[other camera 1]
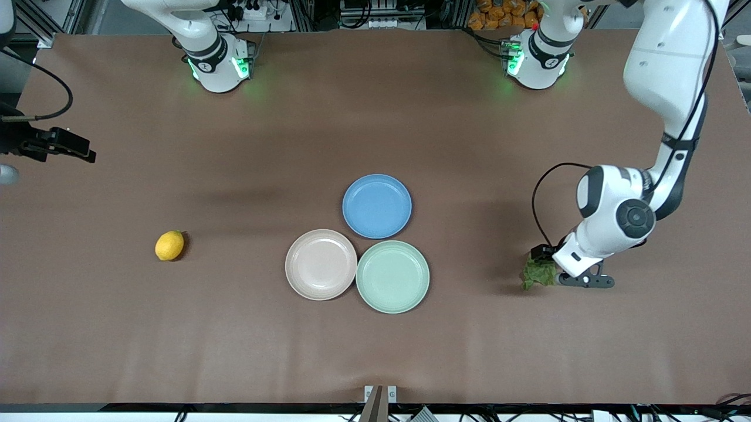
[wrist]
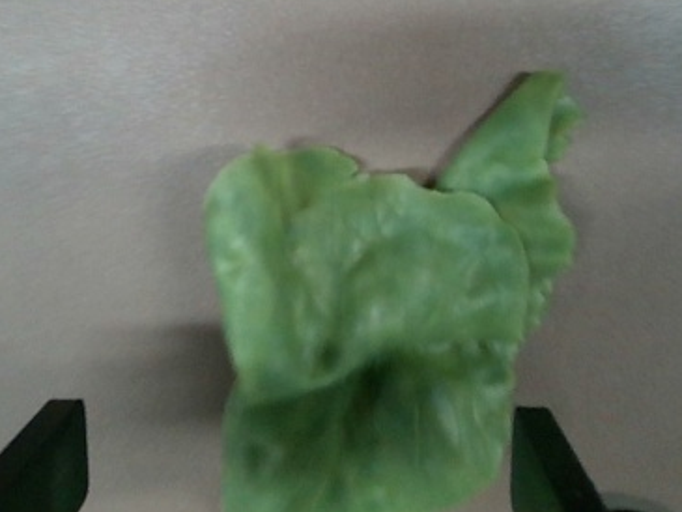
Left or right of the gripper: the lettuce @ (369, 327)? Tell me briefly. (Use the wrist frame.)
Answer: Hmm, right.
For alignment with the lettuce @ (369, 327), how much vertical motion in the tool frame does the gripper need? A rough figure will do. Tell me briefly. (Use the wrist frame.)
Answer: Around 0.03 meters up, I think.
